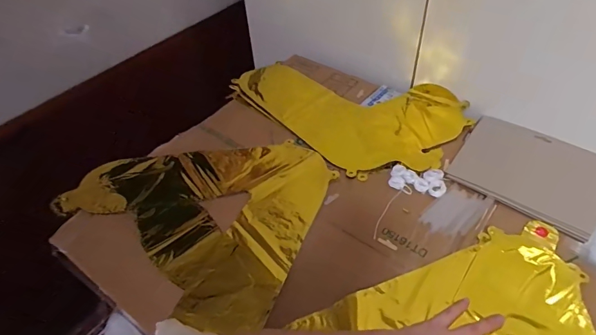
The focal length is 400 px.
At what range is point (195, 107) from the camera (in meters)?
1.110

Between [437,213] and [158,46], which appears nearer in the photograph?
[437,213]

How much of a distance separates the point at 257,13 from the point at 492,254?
80.8 cm

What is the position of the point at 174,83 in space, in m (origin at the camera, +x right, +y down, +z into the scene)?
(-0.312, -0.212, 1.021)

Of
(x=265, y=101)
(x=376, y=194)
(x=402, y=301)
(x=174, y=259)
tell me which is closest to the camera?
(x=402, y=301)

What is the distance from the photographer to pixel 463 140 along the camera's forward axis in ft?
2.179

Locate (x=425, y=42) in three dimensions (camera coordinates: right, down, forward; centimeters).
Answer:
(21.6, -21.2, 68.4)

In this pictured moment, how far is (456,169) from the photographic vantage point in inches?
24.39

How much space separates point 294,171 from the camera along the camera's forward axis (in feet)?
2.064

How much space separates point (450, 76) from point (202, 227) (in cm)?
48.5

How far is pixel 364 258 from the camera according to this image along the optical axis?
526mm

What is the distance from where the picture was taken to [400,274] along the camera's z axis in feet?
1.672

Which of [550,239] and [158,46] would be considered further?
[158,46]

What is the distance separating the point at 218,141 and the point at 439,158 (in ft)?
1.241

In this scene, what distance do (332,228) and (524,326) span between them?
252mm

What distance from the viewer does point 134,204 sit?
0.609 metres

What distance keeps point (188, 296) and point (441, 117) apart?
0.504 meters

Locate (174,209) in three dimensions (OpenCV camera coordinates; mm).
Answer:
(-180, 61, 591)

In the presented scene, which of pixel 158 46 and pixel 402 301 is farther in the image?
pixel 158 46

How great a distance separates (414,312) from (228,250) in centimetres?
24.7

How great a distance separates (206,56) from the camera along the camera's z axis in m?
1.063

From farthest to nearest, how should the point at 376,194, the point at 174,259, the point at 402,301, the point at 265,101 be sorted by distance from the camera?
the point at 265,101, the point at 376,194, the point at 174,259, the point at 402,301

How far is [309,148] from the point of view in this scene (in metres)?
0.665
